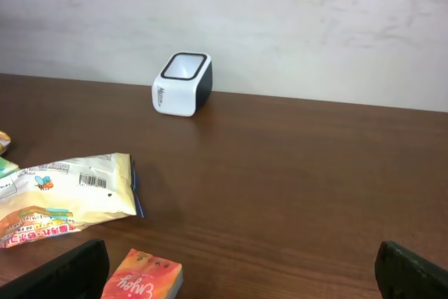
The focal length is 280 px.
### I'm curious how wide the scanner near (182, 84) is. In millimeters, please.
120 mm

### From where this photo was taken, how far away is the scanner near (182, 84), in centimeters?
50.5 cm

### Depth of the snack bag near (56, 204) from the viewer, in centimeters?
26.2 cm

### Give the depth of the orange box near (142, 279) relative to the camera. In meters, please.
0.213 m

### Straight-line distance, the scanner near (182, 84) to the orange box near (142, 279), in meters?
0.368 m

